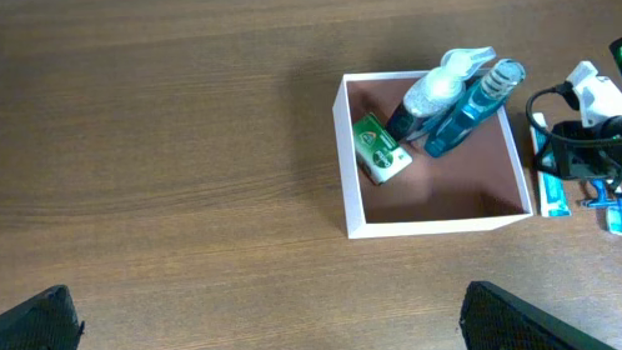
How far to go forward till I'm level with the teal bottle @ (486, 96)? 35.3 cm more.
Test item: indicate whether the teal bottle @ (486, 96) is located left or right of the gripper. Right for the teal bottle @ (486, 96).
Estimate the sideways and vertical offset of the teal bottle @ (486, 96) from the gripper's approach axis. The gripper should go 22.8 cm right and 5.7 cm down.
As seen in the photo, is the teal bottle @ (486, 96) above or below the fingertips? The teal bottle @ (486, 96) appears above the fingertips in the photo.
